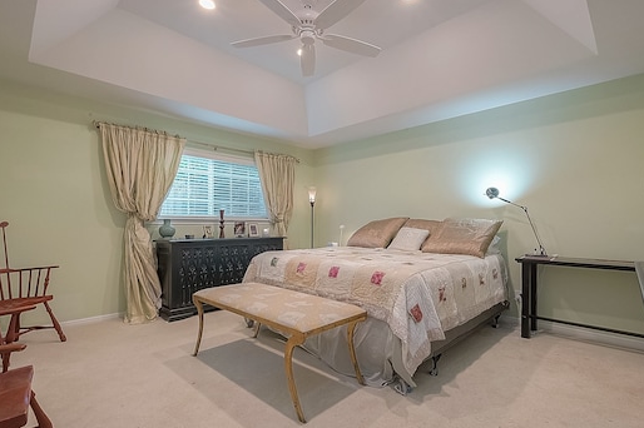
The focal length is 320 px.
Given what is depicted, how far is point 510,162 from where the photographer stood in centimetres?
347

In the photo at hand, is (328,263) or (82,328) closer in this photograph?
(328,263)

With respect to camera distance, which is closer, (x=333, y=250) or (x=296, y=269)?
(x=296, y=269)

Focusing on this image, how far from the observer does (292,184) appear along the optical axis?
5.47m

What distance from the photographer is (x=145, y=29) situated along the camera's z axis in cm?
328

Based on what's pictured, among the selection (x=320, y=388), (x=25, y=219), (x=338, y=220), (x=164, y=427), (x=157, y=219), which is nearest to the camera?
(x=164, y=427)

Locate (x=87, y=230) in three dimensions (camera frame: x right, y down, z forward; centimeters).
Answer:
(-256, 20, 371)

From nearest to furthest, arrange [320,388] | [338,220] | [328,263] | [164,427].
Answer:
[164,427] → [320,388] → [328,263] → [338,220]

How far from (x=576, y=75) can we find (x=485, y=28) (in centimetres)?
96

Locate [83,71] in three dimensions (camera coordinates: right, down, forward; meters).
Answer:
(-2.17, -1.29, 3.15)

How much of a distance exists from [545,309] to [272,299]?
9.35 ft

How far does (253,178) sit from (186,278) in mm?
1922

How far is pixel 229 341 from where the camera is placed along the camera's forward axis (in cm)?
302

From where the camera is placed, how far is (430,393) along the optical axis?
197 centimetres

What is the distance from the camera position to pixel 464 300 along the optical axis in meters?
2.48

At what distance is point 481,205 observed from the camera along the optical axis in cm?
368

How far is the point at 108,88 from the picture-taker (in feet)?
11.2

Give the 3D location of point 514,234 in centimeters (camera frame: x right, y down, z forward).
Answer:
(221, 24, 342)

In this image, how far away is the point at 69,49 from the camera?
304 cm

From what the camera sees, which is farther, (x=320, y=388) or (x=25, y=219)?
(x=25, y=219)

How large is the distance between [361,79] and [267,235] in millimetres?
2611

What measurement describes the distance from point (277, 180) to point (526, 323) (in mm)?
3951

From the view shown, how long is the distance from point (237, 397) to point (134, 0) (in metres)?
3.34
